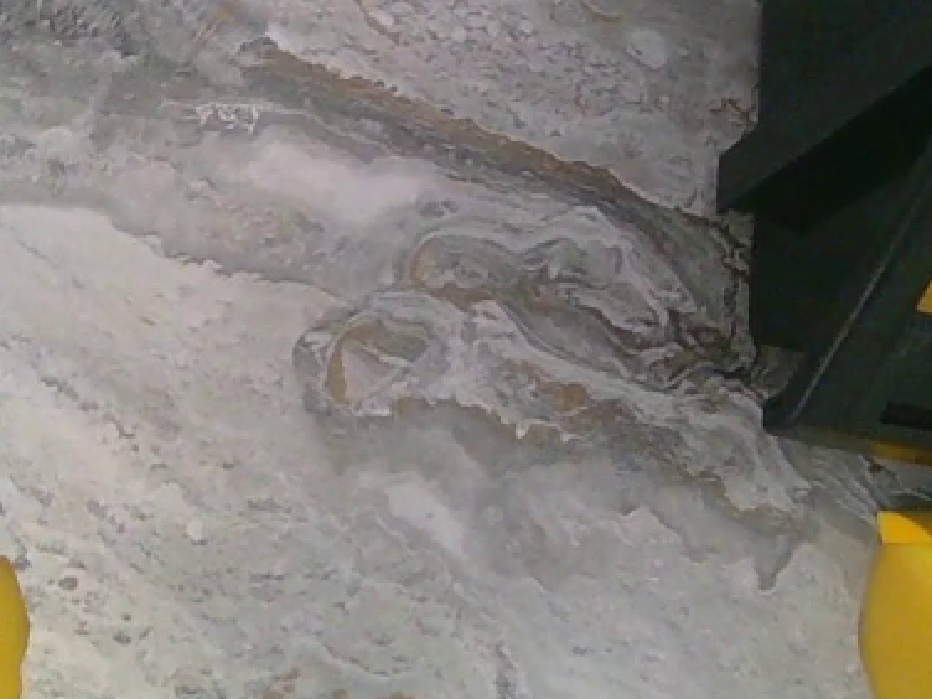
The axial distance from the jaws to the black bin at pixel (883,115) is 8.5cm.
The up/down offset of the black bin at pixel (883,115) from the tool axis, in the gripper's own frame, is 2.1cm up.
